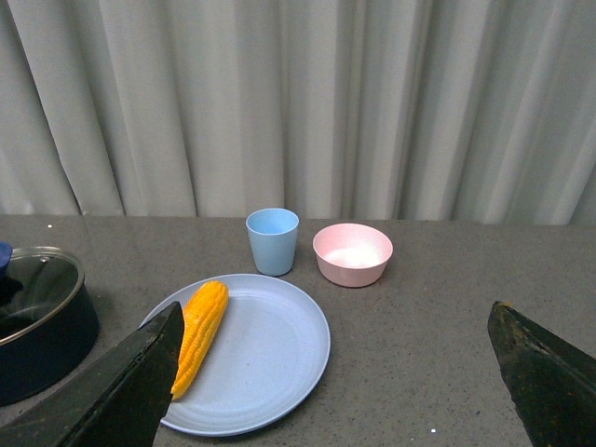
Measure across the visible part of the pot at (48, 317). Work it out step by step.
Actual span ≈ 17.0 cm
Opposite edges: (49, 247), (49, 386)
Apparent span = 386 - 247 = 139 px
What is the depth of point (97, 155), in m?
0.652
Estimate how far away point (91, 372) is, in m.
0.071
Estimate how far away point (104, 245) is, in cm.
63.8
